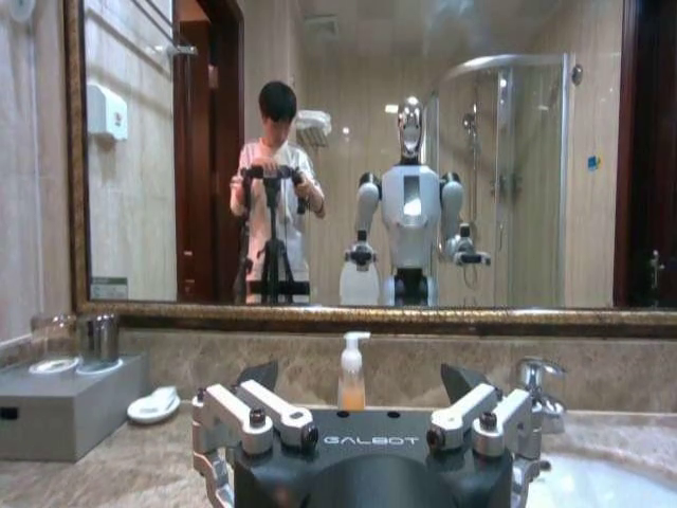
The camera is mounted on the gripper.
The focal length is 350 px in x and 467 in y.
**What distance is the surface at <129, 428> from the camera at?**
68.7 cm

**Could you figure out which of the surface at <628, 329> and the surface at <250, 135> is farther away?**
the surface at <250, 135>

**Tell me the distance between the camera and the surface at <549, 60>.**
227.5 cm

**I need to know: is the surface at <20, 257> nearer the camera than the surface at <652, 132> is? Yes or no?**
yes

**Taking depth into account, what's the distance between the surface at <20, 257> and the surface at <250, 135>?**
137.8 cm

